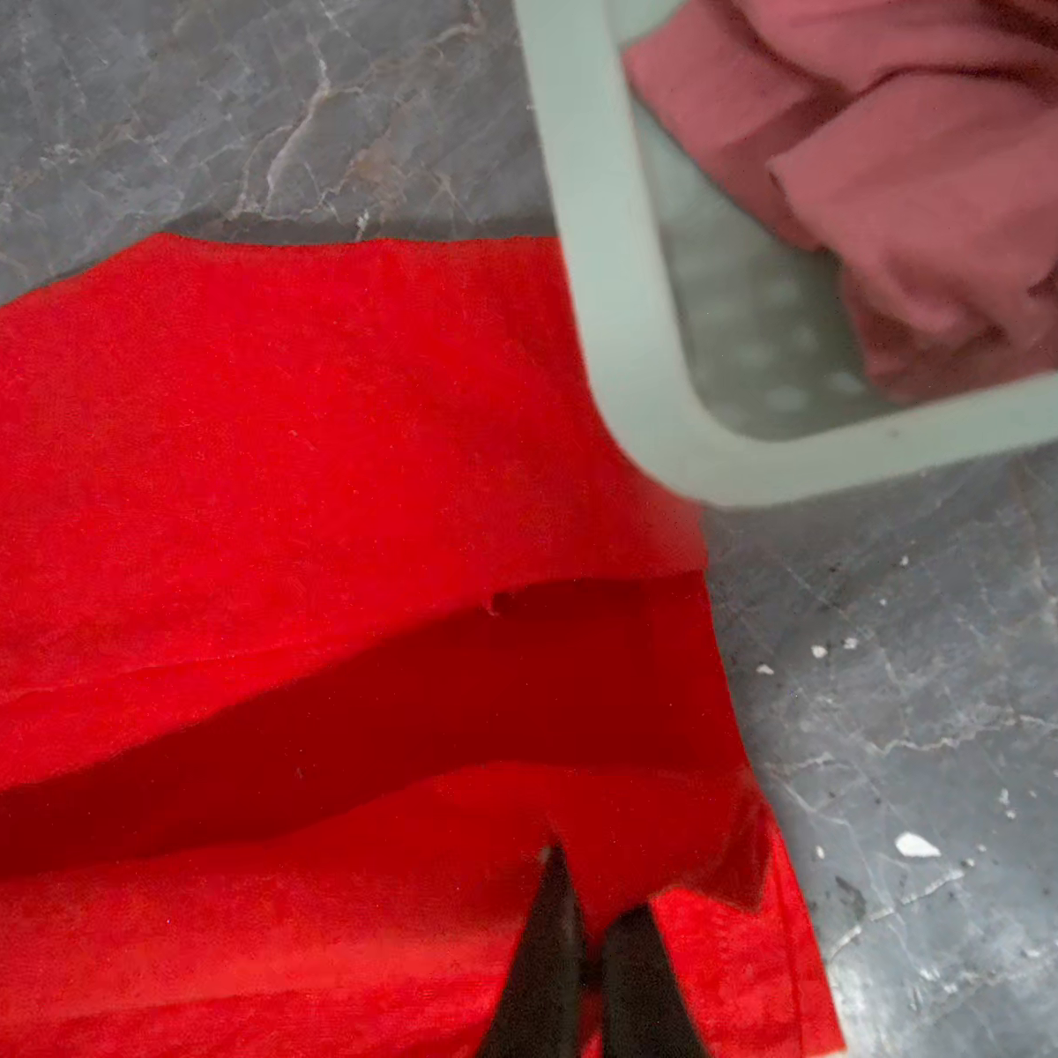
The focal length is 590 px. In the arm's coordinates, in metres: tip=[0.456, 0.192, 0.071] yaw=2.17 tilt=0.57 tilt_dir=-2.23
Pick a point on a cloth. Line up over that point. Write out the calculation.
Cloth: at (251, 629)
Where the gripper would land: (634, 761)
Gap right in the image ≈ -0.104 m
Gap up in the image ≈ 0.030 m
Image right, in the arm's axes = (cos(yaw), sin(yaw)) = (cos(2.17), sin(2.17)) = (-0.564, 0.826)
Image up, in the arm's axes = (-sin(yaw), cos(yaw)) = (-0.826, -0.564)
Move = gap right × image right + gap up × image up = -0.104 × (-0.564, 0.826) + 0.030 × (-0.826, -0.564) = (0.034, -0.103) m
Target = tip + move = (0.456, 0.192) + (0.034, -0.103) = (0.490, 0.089) m
Distance to move = √(0.034² + (-0.103)²) = 0.108 m
Already lined up (within 0.02 m)? 0.108 ≥ 0.02, so no
